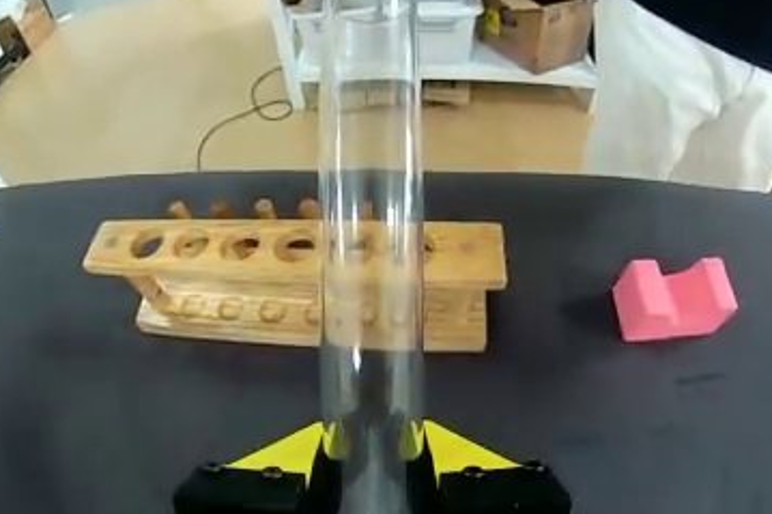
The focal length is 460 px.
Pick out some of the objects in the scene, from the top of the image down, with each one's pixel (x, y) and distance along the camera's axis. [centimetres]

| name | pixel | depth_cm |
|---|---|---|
| cardboard box | [433, 93] | 156.8 |
| wooden test tube rack | [138, 231] | 24.1 |
| pink block | [695, 302] | 25.7 |

